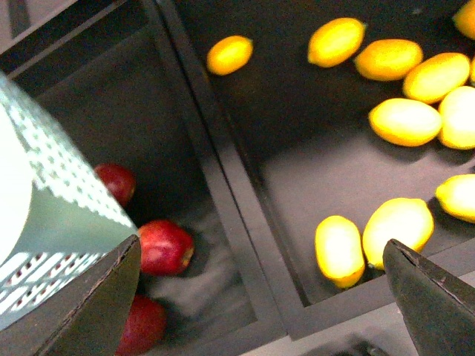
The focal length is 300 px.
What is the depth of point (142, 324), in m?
0.36
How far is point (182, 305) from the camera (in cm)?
40.7
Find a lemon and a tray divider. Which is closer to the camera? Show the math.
Lemon: pixel (398, 231), depth ≈ 31.9 cm
Tray divider: pixel (225, 169), depth ≈ 41.4 cm
Comparison: 31.9 < 41.4
Answer: lemon
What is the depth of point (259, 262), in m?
0.36
